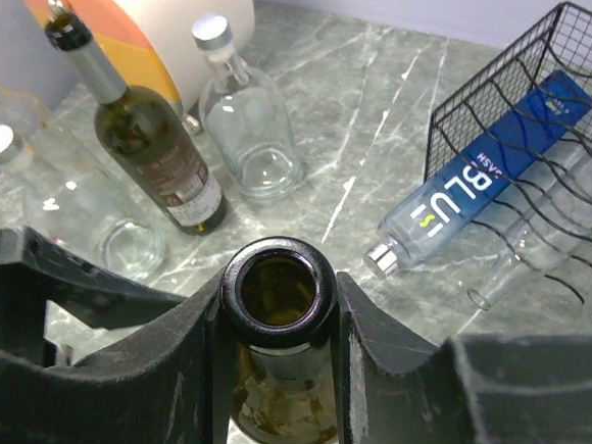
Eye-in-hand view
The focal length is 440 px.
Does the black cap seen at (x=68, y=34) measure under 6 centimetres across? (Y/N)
Y
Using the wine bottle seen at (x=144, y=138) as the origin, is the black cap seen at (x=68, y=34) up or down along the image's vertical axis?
up
